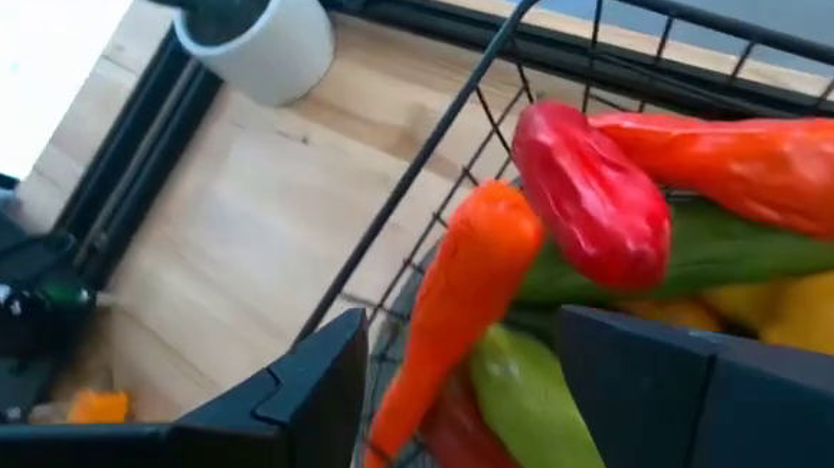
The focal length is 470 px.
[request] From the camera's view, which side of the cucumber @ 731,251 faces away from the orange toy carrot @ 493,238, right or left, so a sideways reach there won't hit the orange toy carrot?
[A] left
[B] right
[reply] B
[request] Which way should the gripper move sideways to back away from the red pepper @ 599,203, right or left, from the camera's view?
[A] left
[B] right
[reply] A
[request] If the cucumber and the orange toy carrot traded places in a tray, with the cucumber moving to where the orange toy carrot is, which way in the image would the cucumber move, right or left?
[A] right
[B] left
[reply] B
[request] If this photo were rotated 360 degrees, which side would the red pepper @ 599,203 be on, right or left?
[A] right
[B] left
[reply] A
